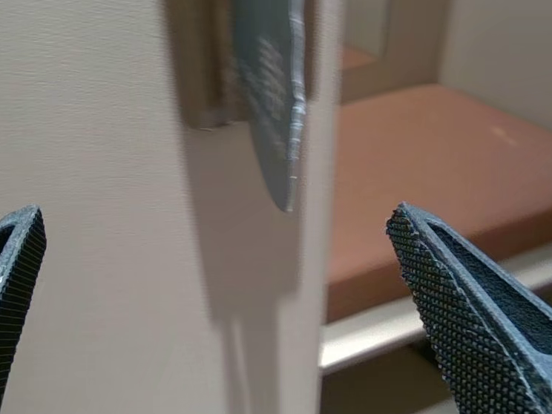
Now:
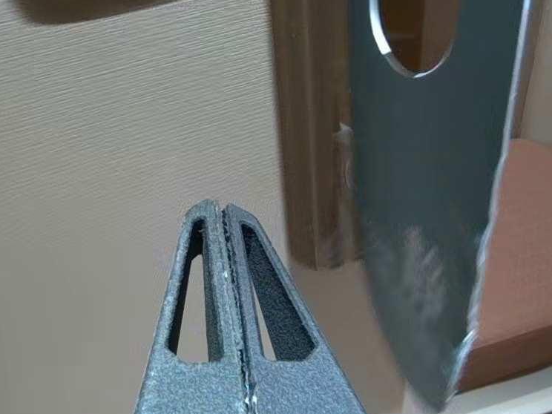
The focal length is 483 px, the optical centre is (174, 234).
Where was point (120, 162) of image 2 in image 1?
[3, 3]
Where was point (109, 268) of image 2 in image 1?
[0, 120]
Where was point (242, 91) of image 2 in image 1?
out of view
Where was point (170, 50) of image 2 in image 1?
out of view
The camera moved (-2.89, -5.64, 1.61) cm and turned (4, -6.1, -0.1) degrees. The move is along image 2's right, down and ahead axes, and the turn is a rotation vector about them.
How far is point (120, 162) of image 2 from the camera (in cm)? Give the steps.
Match in image 1: (3, 3)
Lens distortion: small
Without the rotation = (3, 3) rotated by (-4, 6.1, 0.1) degrees = (63, 49)
Disparity in y = 49 − 162 = -113 px
Pixels from centre = 49 − 234 = -185 px
Depth = (focal length × move down − pixels from centre × move ahead) / disparity = (483 × (-5.64) − (-185) × 1.61) / (-113) = (-2724.12 − (-297.85)) / (-113) = -2426.27 / (-113) = 21.5 cm
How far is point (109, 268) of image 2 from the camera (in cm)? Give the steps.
Match in image 1: (0, 120)
Lens distortion: small
Without the rotation = (0, 120) rotated by (-4, 6.1, 0.1) degrees = (58, 158)
Disparity in y = 158 − 268 = -110 px
Pixels from centre = 158 − 234 = -76 px
Depth = (focal length × move down − pixels from centre × move ahead) / disparity = (483 × (-5.64) − (-76) × 1.61) / (-110) = (-2724.12 − (-122.36)) / (-110) = -2601.76 / (-110) = 23.7 cm
